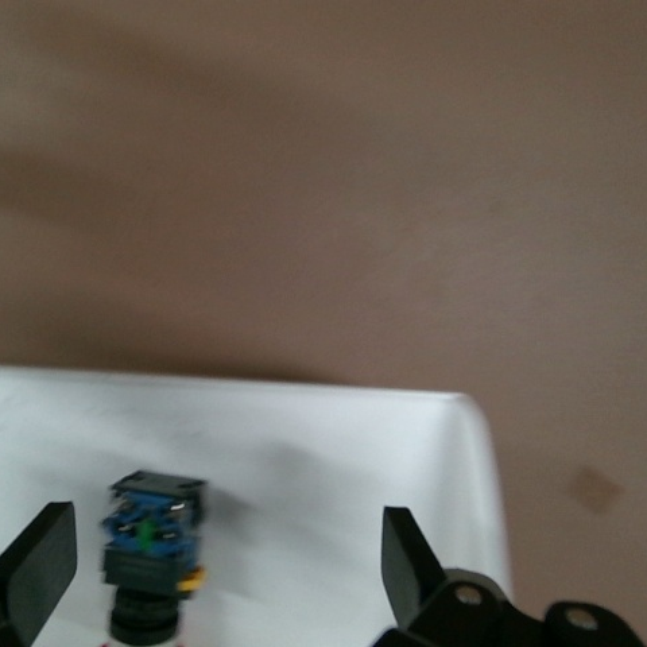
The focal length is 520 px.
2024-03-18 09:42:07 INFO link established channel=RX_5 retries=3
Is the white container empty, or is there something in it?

The white container has something in it.

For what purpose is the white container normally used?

Holding or storing items

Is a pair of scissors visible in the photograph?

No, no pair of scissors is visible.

what's the forward distance to the point at pixel <154, 541> from the fingertips along the tool axis
(Unit: mm)

55

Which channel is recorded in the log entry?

RX_5

Please say whether the point at pixel <154, 541> lies to the right of the robot's hand. Answer yes or no.

No

